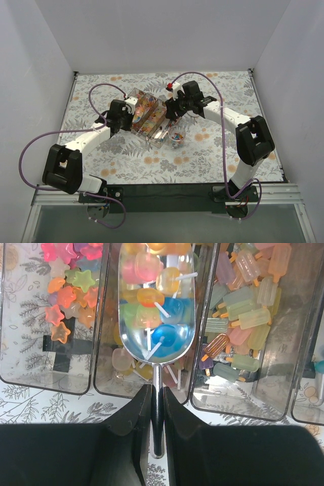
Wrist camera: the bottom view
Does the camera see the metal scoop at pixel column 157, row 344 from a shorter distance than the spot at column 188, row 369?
yes
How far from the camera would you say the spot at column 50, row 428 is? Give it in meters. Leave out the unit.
0.034
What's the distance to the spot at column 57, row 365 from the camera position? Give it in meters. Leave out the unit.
0.219
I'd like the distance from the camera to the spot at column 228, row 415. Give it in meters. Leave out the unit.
0.220
